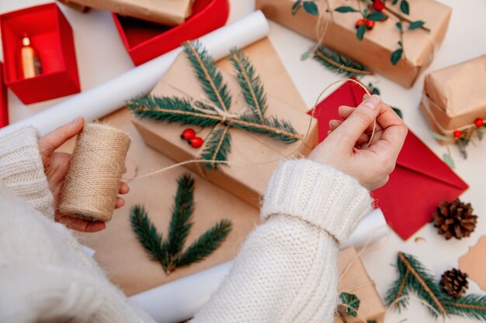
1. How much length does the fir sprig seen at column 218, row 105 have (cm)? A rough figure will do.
22 centimetres
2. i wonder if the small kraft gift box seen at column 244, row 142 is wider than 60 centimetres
No
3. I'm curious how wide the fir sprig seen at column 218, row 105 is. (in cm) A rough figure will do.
15 centimetres
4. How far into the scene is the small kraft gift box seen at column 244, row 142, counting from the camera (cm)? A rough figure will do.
82 centimetres
